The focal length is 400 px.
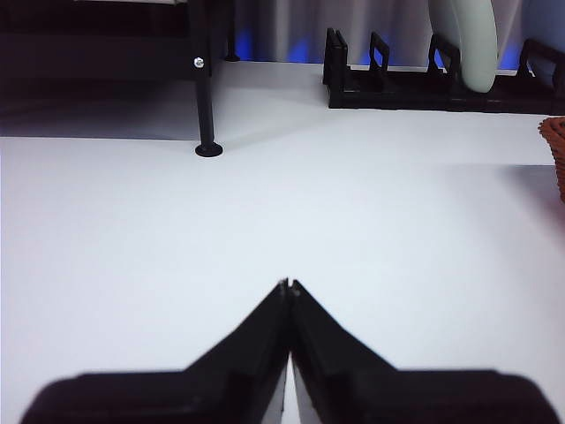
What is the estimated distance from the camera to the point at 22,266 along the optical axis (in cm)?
27.4

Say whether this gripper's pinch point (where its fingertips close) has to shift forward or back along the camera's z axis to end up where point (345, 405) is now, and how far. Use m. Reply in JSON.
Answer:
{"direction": "back", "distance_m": 0.074}

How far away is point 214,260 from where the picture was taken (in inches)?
11.30

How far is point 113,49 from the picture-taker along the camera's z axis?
341mm

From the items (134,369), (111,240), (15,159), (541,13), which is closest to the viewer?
(134,369)

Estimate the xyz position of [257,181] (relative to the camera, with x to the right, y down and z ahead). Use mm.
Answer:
(-30, -30, 379)

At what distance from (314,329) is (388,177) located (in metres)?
0.319

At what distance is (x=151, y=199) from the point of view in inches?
13.66

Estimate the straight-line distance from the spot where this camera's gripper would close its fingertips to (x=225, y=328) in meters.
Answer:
0.121

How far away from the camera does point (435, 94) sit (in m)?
0.543

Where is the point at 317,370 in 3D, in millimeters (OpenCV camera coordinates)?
(6, 31, 79)

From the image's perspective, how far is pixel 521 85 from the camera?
58.9cm

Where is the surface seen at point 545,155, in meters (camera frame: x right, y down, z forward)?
(0.284, -0.064, 0.447)

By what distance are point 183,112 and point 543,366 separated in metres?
0.447

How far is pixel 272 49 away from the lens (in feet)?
2.345

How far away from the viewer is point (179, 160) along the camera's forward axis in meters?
0.404

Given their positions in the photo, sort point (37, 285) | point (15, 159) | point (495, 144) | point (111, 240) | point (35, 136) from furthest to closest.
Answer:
point (495, 144) > point (35, 136) > point (15, 159) > point (111, 240) > point (37, 285)

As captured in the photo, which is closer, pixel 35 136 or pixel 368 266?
pixel 368 266

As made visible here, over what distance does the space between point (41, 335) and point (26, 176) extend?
0.198m

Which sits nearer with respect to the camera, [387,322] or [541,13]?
[387,322]

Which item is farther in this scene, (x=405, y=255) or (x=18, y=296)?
(x=405, y=255)

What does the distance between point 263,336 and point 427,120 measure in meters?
0.487

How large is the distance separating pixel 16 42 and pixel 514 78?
64.0cm

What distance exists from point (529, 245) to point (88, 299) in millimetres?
321

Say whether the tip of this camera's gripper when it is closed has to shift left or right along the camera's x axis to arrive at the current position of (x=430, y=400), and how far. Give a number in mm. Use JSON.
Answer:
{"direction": "right", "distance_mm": 18}

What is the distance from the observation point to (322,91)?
0.598m

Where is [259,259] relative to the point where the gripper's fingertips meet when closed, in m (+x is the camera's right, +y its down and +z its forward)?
(-0.022, 0.007, 0.157)
